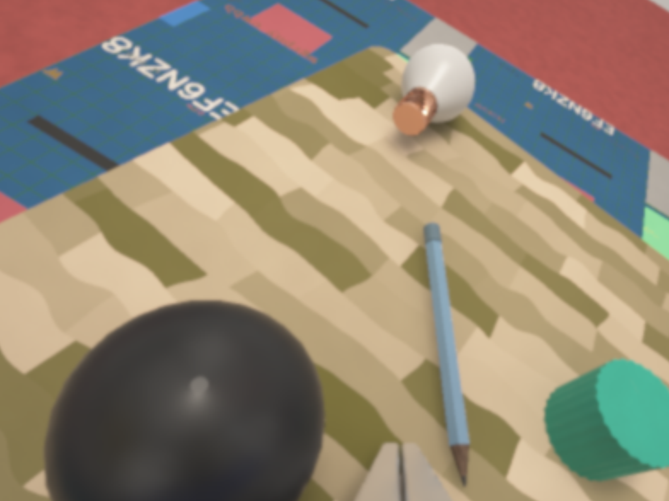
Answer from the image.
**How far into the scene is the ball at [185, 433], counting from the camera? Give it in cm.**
8.2 cm.

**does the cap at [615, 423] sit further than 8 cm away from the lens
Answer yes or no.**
Yes.

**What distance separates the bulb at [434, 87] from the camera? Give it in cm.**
20.7 cm.

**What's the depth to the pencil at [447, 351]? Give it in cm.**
15.6 cm.

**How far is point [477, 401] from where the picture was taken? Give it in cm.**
15.6 cm.

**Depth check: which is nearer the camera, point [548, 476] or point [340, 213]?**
Point [548, 476].

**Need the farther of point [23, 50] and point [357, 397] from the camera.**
Point [23, 50].

